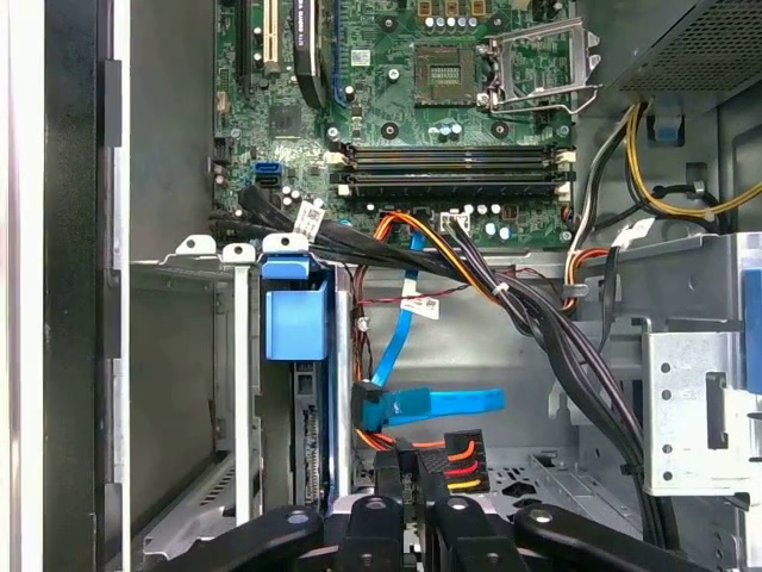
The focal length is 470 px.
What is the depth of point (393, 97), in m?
0.324
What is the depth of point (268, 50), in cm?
31.3
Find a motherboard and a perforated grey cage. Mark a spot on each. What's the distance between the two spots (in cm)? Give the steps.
Motherboard: at (355, 110), depth ~ 32.2 cm
Perforated grey cage: at (716, 54), depth ~ 25.1 cm
Difference across the image ~ 19.7 cm
Depth difference = 32.2 - 25.1 = 7.1 cm
Total distance = sqrt(difference across the image**2 + depth difference**2) = sqrt(19.7**2 + 7.1**2) = 20.9 cm
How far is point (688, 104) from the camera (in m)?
0.314
